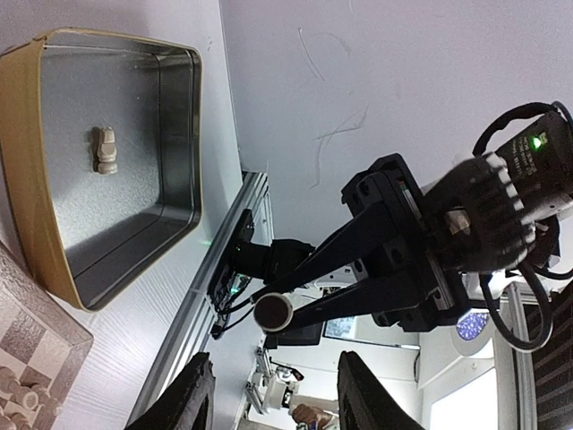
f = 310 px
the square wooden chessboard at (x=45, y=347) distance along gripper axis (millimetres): 39
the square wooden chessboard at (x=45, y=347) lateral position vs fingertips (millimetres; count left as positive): 165
